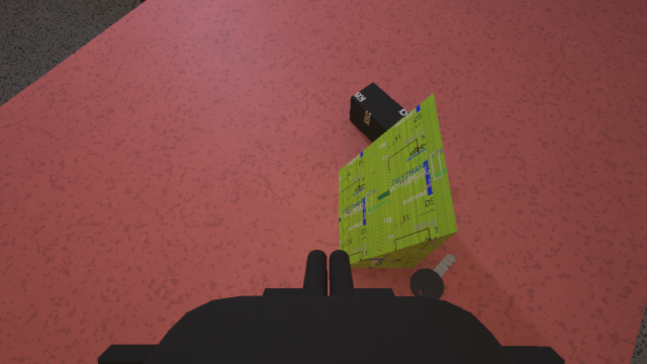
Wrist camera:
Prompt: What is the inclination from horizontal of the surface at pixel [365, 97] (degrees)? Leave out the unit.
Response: 0

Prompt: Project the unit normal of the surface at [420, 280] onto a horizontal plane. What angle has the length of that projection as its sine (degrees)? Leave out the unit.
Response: 0

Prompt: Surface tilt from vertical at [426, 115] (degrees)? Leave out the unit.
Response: 29

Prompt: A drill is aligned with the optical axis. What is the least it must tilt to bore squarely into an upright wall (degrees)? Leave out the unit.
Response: 65

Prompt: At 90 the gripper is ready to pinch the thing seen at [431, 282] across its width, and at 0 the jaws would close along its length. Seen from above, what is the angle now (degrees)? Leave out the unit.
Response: 60

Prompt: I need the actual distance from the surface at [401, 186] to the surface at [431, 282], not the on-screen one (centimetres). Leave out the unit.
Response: 9.7

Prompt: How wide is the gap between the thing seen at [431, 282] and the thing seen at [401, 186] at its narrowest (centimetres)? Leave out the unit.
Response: 0.4

